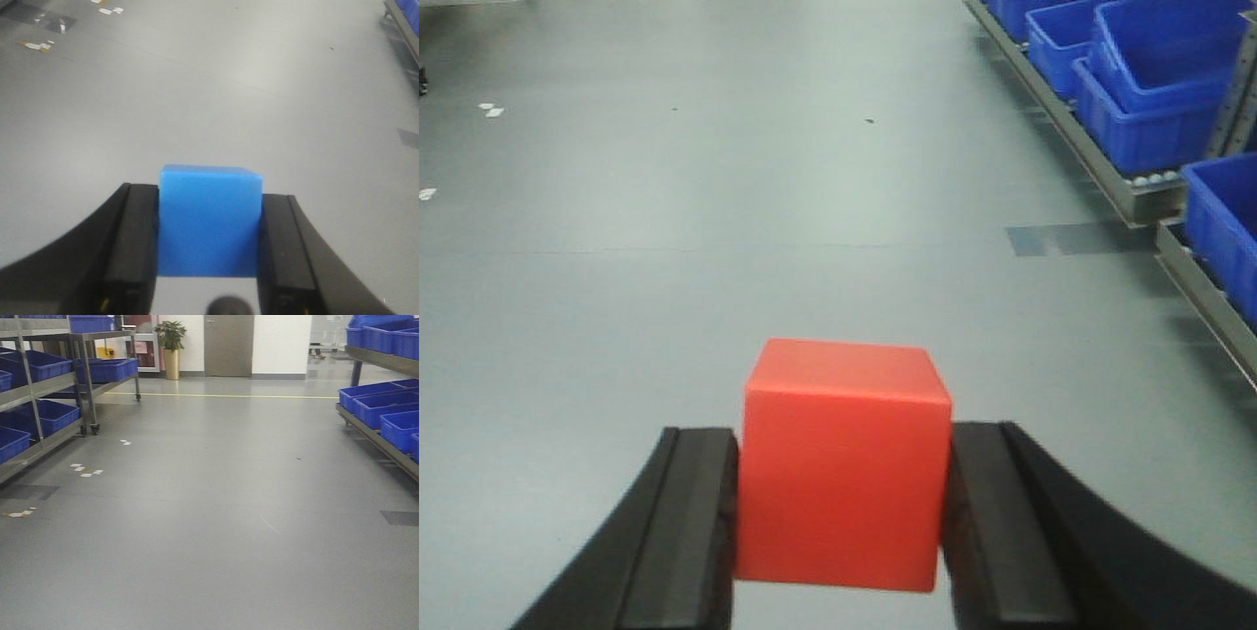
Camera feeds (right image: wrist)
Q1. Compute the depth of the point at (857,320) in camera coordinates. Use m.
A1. 1.565

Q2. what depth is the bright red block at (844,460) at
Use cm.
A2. 11.5

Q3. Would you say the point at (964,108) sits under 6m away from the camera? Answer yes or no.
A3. yes

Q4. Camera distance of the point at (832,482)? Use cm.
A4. 11.7

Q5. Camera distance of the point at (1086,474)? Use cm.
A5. 116.7

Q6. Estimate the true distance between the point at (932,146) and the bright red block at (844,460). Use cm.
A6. 222.3

